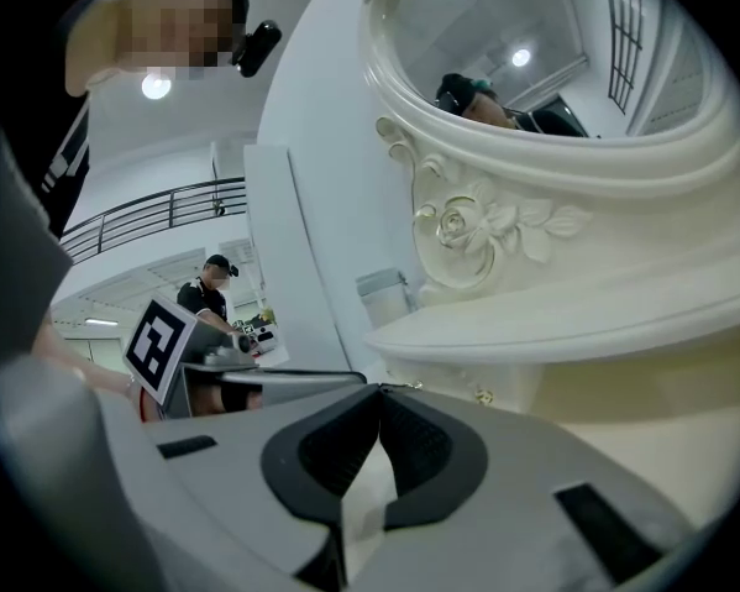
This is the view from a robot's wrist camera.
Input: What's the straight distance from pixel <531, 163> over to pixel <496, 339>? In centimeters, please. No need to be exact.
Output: 17 cm.
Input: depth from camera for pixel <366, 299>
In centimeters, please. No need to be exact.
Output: 34 cm.
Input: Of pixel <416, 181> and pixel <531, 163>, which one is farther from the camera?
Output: Pixel <416, 181>.
